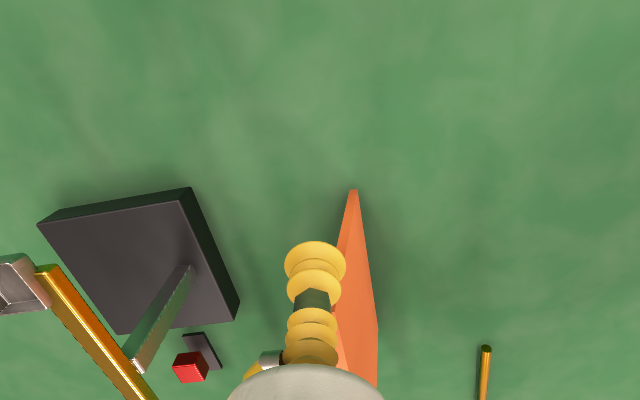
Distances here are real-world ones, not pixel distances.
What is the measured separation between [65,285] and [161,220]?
9.1 cm

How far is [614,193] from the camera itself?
0.240 metres

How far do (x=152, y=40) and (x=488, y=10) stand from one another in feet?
0.695

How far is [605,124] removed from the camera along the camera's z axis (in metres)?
0.215

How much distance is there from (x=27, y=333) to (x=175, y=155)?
0.961 ft

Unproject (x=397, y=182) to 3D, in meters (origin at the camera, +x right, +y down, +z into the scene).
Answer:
(0.061, -0.014, 0.239)

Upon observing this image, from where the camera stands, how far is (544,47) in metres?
0.193

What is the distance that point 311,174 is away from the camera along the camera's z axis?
23.7cm

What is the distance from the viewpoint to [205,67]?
203 mm

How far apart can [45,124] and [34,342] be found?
0.885ft

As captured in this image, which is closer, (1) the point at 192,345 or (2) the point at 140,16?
(2) the point at 140,16

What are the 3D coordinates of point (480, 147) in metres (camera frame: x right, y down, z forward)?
(0.119, -0.039, 0.224)

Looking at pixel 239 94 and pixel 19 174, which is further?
pixel 19 174

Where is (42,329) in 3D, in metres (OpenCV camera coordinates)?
(-0.300, 0.140, 0.327)

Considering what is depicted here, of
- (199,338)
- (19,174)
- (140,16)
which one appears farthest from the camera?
(199,338)

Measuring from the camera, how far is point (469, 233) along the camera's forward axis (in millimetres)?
260

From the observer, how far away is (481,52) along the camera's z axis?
19.5cm

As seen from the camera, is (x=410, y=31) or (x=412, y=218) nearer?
(x=410, y=31)

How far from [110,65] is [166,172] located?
80 mm

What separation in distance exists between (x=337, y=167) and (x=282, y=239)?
3.25 inches

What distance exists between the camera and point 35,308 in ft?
0.460

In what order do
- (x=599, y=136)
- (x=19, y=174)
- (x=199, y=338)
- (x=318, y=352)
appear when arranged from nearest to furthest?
(x=318, y=352) < (x=599, y=136) < (x=19, y=174) < (x=199, y=338)

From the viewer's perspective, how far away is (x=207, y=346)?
0.329 meters
